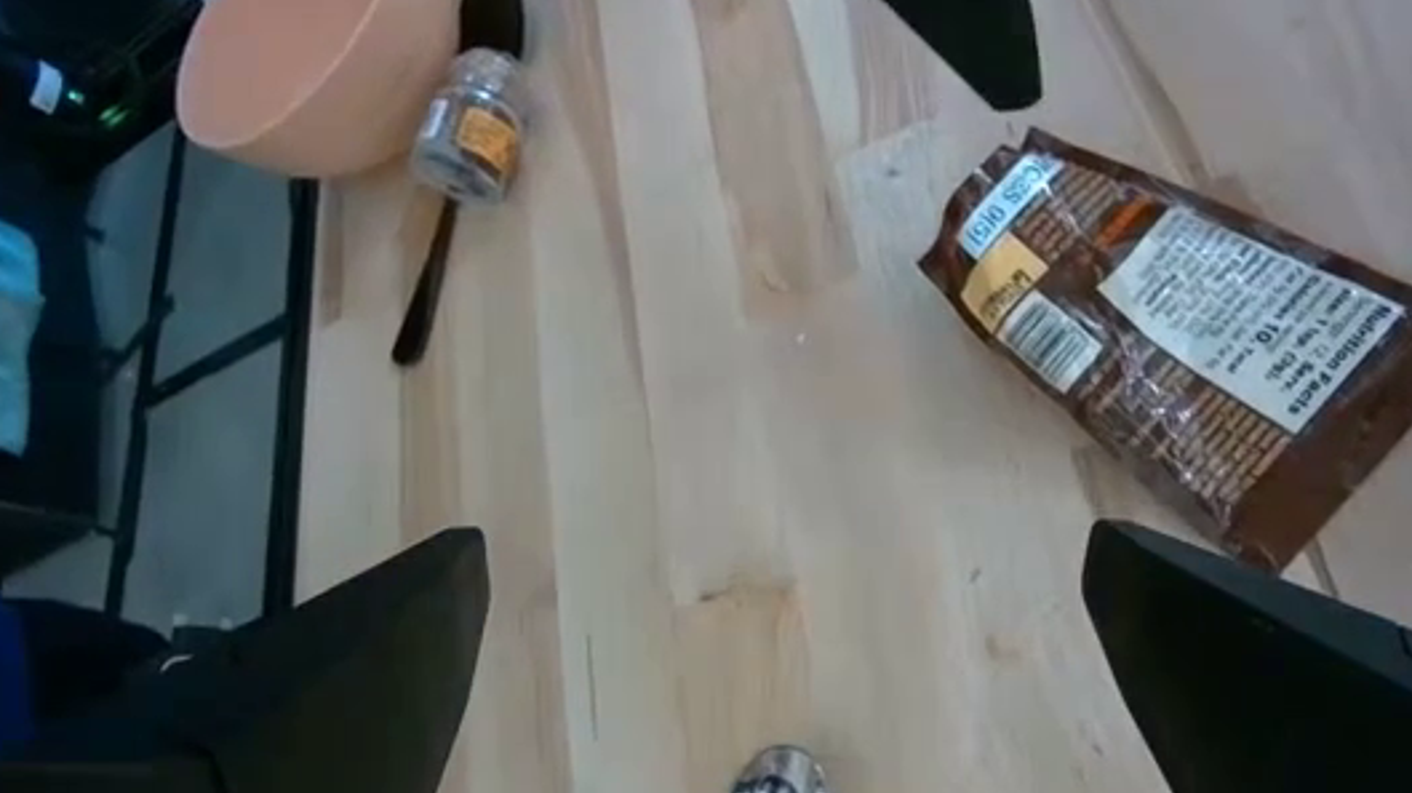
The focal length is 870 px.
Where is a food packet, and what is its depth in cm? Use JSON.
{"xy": [1247, 361], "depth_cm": 22.2}
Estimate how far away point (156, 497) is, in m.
2.000
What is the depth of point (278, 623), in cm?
7.8
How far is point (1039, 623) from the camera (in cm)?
23.0
